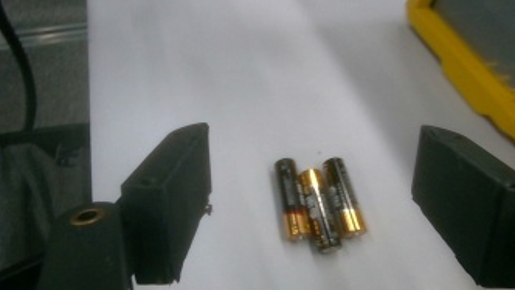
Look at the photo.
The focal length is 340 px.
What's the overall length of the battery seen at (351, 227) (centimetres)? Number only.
4.7
